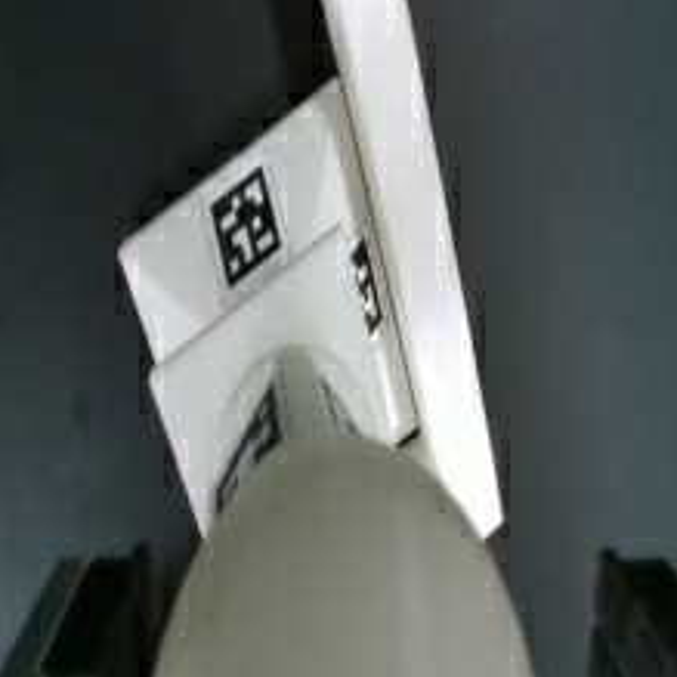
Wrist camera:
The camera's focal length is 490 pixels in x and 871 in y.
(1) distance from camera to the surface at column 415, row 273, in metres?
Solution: around 0.169 m
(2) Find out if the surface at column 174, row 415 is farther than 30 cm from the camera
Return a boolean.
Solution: false
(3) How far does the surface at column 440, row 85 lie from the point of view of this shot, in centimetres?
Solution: around 19.0 cm
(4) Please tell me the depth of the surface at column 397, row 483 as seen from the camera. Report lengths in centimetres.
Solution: around 7.4 cm
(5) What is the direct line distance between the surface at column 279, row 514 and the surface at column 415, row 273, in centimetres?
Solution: around 10.7 cm
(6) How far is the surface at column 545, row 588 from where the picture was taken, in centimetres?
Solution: around 24.0 cm
